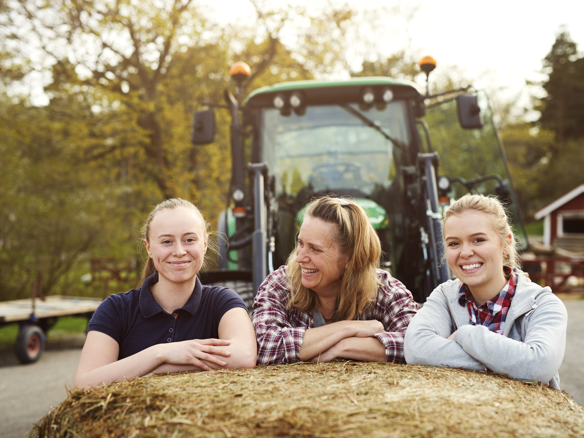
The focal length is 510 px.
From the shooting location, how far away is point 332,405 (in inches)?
56.8

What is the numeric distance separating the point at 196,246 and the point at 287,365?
65cm

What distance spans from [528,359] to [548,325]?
0.17 metres

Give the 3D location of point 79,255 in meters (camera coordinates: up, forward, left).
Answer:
(-0.78, 10.93, 4.59)

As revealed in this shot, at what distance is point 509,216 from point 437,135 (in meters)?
1.46

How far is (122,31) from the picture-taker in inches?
502

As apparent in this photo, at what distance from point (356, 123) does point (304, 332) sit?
10.0 ft

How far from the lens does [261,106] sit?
199 inches

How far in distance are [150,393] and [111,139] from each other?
13.3 metres

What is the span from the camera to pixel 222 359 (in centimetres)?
202

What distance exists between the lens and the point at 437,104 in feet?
16.5

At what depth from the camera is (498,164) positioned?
206 inches

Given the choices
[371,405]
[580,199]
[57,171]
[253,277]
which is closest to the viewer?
[371,405]

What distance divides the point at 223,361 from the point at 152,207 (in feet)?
33.6

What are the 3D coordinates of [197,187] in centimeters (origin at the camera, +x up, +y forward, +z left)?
(88, 1418, 262)

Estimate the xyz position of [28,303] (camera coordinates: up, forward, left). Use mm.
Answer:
(-1460, 8703, 4529)

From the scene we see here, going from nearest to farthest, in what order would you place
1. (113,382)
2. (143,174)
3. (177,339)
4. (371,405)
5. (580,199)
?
(371,405)
(113,382)
(177,339)
(143,174)
(580,199)

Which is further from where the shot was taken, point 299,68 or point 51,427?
point 299,68

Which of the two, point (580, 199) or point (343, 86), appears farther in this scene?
point (580, 199)

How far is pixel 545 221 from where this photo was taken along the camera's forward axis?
88.3 ft

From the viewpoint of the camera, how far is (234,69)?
4.69m

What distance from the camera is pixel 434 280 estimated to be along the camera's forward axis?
3.97 m

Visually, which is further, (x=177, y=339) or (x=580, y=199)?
(x=580, y=199)
